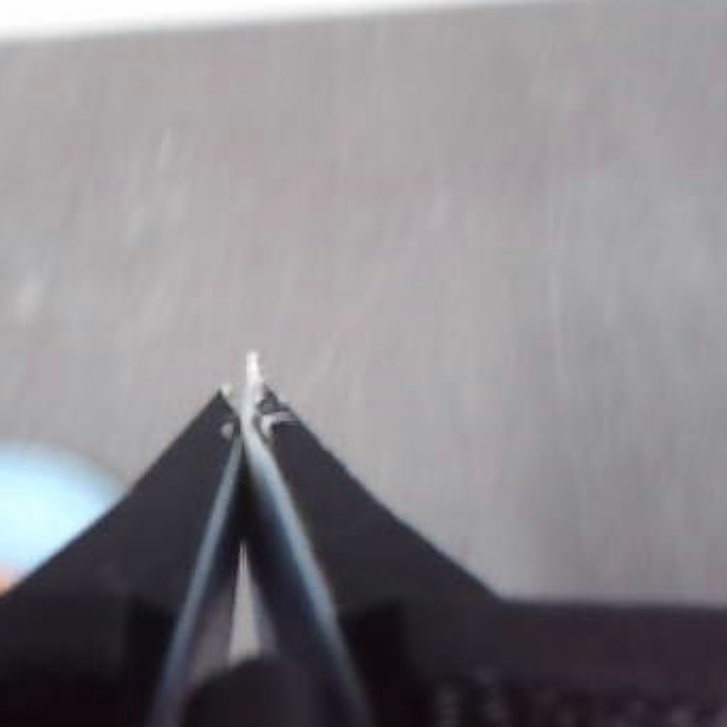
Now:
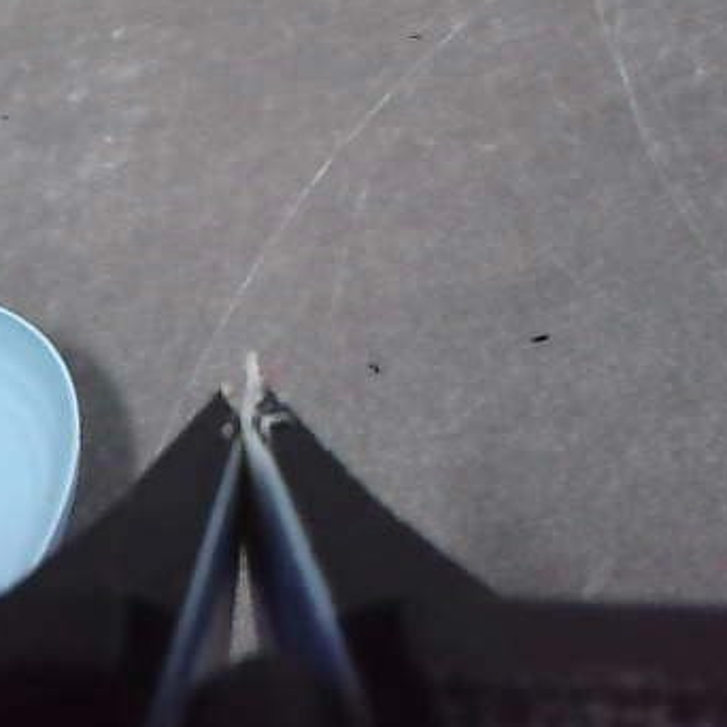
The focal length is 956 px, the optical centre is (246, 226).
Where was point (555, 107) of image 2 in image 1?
[505, 329]
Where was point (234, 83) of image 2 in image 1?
[262, 244]
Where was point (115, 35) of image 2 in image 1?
[161, 156]
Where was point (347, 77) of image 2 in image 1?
[351, 256]
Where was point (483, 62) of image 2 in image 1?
[457, 264]
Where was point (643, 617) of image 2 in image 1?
on the gripper
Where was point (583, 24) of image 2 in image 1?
[537, 237]
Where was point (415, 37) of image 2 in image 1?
[407, 220]
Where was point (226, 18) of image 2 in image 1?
[254, 156]
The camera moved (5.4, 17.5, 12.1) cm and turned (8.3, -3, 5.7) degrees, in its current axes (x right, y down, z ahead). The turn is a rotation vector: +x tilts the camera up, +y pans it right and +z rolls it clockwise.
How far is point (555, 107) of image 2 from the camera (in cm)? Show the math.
Same point in image 1: (505, 329)
Lens distortion: small
With the camera's turn undone = (505, 329) rotated by (-8.3, 3, -5.7) degrees = (583, 445)
Parallax in y = 445 - 107 = 338 px
Pixels from centre = 445 - 226 = 219 px
Depth = (focal length * move down - pixels from centre * move ahead) / parallax = (956 * 17.5 - 219 * 12.1) / 338 = (16730 - 2649.9) / 338 = 14080.1 / 338 = 41.7 cm
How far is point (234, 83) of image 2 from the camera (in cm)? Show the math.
Same point in image 1: (262, 244)
Lens distortion: small
With the camera's turn undone = (262, 244) rotated by (-8.3, 3, -5.7) degrees = (321, 380)
Parallax in y = 380 - 83 = 297 px
Pixels from centre = 380 - 226 = 154 px
Depth = (focal length * move down - pixels from centre * move ahead) / parallax = (956 * 17.5 - 154 * 12.1) / 297 = (16730 - 1863.4) / 297 = 14866.6 / 297 = 50.1 cm
